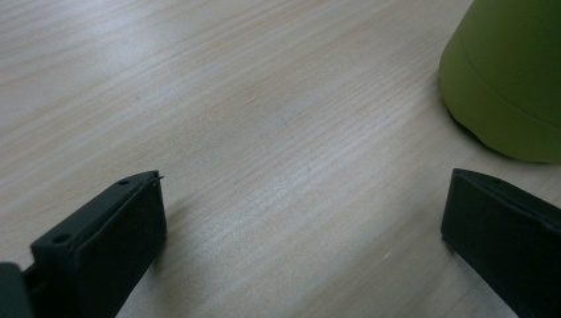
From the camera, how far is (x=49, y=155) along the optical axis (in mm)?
110

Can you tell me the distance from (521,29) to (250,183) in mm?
92

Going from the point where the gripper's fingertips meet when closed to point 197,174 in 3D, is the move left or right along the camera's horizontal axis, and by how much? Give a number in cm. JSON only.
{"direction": "left", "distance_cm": 4.0}

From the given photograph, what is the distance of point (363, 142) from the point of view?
11.4cm

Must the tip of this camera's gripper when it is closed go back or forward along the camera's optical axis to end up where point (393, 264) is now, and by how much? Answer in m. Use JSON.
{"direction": "back", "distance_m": 0.020}

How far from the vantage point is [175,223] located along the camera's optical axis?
99 mm

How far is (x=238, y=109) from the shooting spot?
4.74 inches

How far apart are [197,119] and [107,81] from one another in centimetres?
4.8

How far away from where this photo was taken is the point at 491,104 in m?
0.096

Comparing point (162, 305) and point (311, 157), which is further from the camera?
point (311, 157)

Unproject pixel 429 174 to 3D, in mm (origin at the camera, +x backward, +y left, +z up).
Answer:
(-107, -56, -6)

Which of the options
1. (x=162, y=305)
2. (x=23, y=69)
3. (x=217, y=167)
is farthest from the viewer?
(x=23, y=69)

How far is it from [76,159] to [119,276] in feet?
0.222

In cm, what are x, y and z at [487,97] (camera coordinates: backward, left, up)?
(-9.6, -7.0, 2.1)

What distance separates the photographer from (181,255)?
94 mm

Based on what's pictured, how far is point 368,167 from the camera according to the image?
10.9 centimetres

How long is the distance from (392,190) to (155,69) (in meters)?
0.114

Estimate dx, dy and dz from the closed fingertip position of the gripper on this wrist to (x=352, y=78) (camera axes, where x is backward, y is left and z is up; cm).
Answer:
(-1.5, -2.3, 4.3)

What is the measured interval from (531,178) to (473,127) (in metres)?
0.029

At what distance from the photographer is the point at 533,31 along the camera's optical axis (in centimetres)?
7.4

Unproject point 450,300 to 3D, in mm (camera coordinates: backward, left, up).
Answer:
(-88, -53, -44)

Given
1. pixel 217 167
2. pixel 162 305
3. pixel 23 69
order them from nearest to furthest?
pixel 162 305 < pixel 217 167 < pixel 23 69

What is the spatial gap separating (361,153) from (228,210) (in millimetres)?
55

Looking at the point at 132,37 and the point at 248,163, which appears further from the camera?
the point at 132,37

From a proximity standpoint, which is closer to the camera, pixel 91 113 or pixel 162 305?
pixel 162 305

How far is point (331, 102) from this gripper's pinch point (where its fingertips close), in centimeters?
3.5

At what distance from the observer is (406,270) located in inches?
3.63
